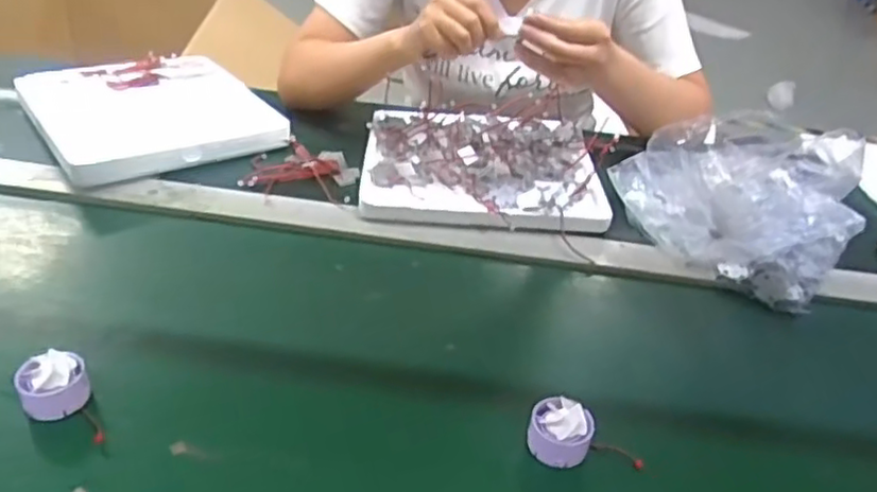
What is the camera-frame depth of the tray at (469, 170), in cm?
85.5
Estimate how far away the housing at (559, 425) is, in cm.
55.1
